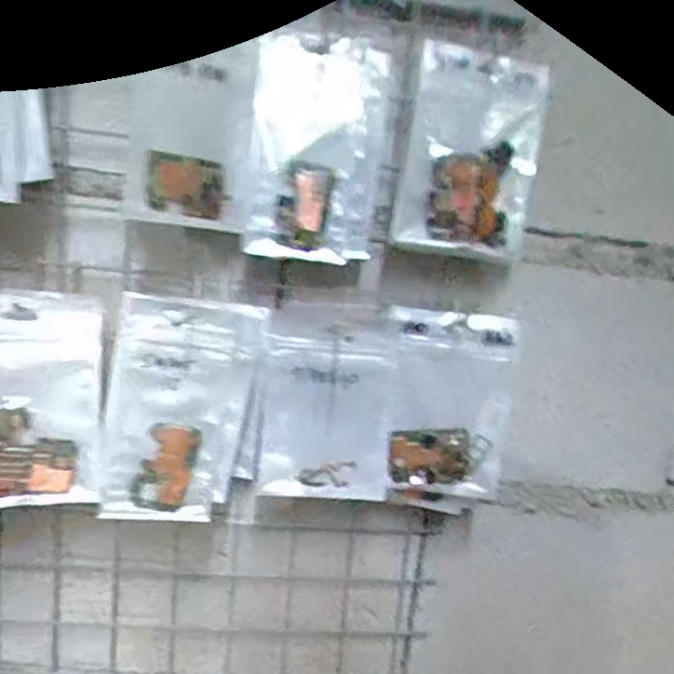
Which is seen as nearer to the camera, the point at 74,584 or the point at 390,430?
the point at 390,430

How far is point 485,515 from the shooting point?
1.961 ft

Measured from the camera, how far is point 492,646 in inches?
24.55

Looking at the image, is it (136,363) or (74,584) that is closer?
(136,363)

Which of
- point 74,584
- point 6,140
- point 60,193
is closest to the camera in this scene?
point 6,140

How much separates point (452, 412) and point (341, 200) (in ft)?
0.64

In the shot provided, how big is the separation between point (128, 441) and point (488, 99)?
0.37 m

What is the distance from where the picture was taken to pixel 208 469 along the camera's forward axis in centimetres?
48.0

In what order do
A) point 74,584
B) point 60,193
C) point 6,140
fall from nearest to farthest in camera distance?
point 6,140 → point 60,193 → point 74,584

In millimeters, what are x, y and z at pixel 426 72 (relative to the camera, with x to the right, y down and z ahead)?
(67, -198, 457)

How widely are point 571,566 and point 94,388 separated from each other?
48.7 cm

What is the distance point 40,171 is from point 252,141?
0.15 m

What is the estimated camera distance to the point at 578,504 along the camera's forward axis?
60.0 cm

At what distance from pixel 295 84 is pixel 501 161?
168 mm

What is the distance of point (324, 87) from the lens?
1.512ft

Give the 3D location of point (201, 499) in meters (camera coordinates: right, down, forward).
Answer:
(-0.106, 0.128, 0.481)

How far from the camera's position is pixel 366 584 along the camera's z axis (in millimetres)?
602

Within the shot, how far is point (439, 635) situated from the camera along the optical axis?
61.8cm

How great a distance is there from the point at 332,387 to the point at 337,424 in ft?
0.11

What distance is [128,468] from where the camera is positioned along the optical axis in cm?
46.3

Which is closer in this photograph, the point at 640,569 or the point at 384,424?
the point at 384,424

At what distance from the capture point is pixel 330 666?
0.61 m

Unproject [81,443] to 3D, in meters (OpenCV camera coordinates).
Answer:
(-0.190, 0.079, 0.456)
